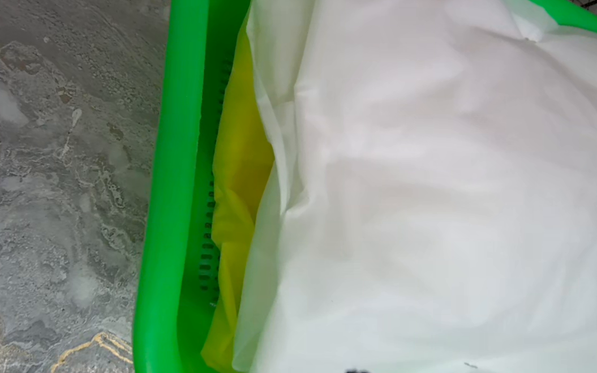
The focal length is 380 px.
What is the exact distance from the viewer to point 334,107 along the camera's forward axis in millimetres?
155

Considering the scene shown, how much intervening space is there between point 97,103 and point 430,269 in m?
0.203

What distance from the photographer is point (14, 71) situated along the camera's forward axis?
0.654ft

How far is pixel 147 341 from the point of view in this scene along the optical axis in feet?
0.487

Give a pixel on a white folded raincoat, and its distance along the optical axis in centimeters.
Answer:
[461, 189], 17.3 centimeters

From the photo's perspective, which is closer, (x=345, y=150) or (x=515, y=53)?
(x=345, y=150)

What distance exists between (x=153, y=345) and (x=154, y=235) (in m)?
0.041

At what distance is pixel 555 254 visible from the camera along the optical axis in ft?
0.649

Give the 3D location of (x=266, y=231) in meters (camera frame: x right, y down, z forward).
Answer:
(-0.014, 0.017, 0.158)

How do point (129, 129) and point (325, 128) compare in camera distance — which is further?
point (129, 129)

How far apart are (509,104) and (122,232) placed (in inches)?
8.78

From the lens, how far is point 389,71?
16.4cm

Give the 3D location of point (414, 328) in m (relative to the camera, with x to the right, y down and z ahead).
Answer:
(0.047, 0.055, 0.167)

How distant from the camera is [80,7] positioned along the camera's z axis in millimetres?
213

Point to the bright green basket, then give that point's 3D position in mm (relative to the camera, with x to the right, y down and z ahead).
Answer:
(162, 235), at (-55, 18, 148)

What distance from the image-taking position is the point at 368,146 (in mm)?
159

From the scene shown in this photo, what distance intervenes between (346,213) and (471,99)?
79mm

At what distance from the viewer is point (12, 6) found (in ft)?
0.647
